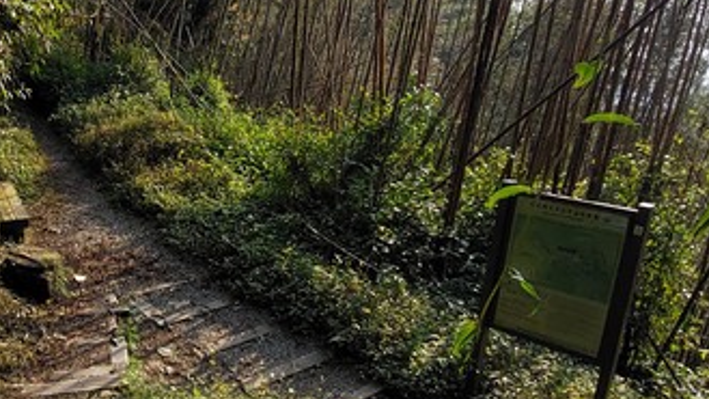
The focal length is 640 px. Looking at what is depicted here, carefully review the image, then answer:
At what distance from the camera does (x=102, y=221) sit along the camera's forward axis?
5795 millimetres

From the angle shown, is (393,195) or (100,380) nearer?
(100,380)

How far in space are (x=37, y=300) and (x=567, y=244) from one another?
303 centimetres

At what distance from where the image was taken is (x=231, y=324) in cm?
403

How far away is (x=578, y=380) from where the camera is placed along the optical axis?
12.5 ft

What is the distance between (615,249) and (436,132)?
3136 mm

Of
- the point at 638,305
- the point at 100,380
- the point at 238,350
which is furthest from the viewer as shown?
the point at 638,305

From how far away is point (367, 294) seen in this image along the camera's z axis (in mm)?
4224

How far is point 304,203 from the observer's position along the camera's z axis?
5716mm

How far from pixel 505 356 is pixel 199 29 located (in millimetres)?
10233

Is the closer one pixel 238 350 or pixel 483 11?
pixel 238 350

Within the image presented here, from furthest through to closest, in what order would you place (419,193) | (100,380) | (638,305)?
(419,193), (638,305), (100,380)

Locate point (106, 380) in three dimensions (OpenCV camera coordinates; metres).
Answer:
(-1.24, 0.91, 2.97)

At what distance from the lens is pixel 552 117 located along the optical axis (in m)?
5.73

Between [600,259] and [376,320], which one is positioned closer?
[600,259]

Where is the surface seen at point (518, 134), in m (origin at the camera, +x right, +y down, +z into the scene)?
(1.35, -0.56, 6.43)

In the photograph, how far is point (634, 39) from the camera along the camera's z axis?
5.26 meters

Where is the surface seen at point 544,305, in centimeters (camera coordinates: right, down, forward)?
(83, 51, 334)

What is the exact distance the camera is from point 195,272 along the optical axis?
15.6ft

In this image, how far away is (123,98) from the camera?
8.98 m

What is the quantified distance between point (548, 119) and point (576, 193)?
68 cm

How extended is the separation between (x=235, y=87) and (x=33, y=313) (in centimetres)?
1028

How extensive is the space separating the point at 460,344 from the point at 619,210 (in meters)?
0.88
